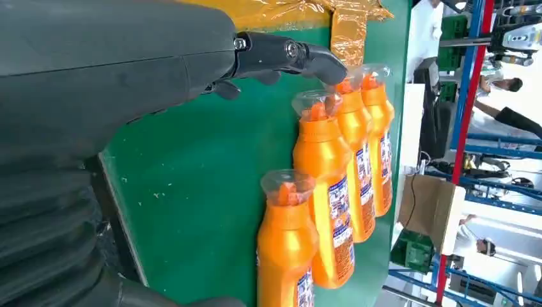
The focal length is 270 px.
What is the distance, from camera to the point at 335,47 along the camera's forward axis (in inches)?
17.31

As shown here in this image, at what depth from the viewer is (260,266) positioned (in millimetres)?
334

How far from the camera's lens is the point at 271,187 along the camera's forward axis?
31.8 centimetres

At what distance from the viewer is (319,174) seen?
0.363 metres

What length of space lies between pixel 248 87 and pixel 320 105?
0.104 metres

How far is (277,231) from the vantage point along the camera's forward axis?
1.030ft

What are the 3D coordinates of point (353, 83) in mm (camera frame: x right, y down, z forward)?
(113, -105, 400)

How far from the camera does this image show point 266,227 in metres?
0.323

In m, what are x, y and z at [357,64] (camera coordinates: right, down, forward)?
(0.154, -0.171, 0.512)

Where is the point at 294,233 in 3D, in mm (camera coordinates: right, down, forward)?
(21, 89, 314)

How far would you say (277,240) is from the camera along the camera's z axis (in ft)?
1.028

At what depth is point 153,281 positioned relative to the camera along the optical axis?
0.234 m

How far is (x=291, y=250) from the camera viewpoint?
31.1cm

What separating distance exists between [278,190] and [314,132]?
95 millimetres
